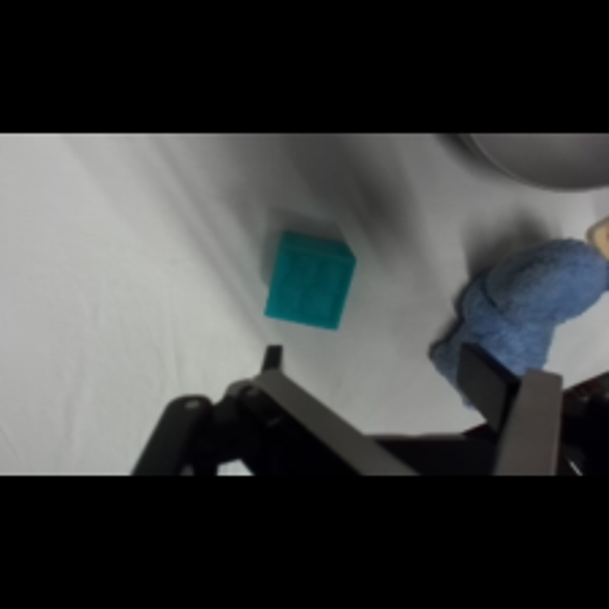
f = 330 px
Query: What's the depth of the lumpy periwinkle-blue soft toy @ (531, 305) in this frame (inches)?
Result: 9.0
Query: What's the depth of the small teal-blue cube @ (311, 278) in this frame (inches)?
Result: 9.3
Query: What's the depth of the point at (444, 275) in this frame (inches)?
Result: 11.0
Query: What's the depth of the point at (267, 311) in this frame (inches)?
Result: 9.6
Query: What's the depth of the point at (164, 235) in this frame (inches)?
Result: 10.5
